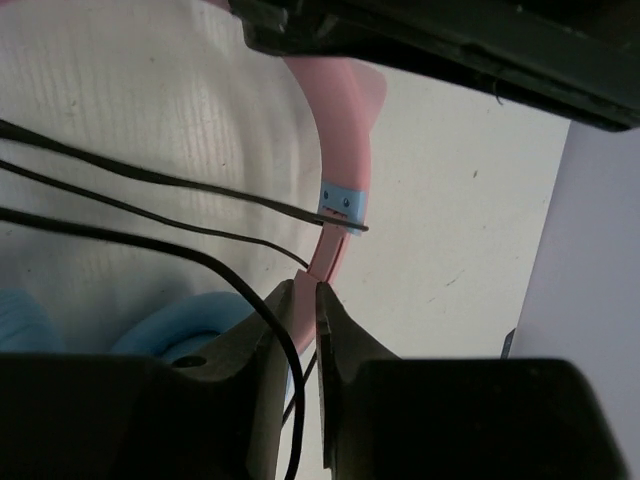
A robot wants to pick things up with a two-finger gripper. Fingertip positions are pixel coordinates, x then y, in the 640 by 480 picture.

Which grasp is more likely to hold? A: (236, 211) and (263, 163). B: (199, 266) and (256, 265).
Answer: B

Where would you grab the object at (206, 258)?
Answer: [[197, 291], [227, 245]]

